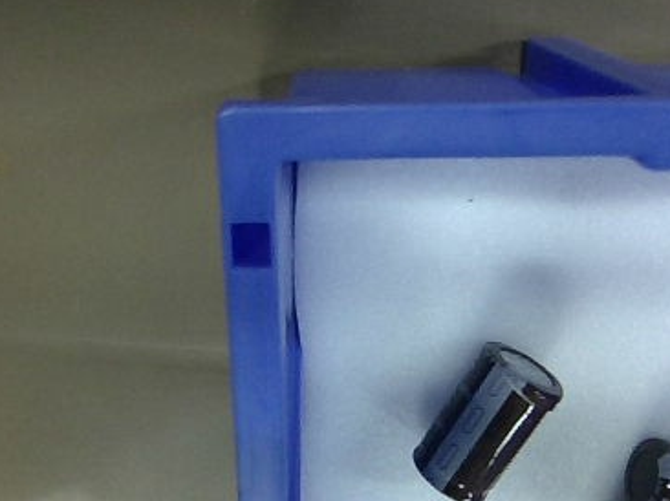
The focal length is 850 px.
### How far away does pixel column 284, row 309 sit from the point where this was shot?
20.4 centimeters.

### does pixel column 511, row 152 sit closer to the lens than pixel column 522, row 355 does
Yes or no?
Yes.

### Is pixel column 577, row 315 or is pixel column 575, row 103 the farther one from the camera?
Pixel column 577, row 315.

